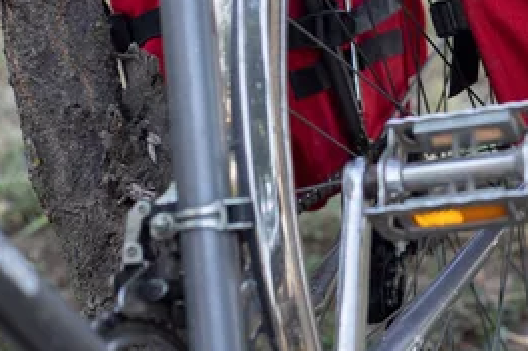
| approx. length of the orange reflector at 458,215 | 5.0 centimeters. |
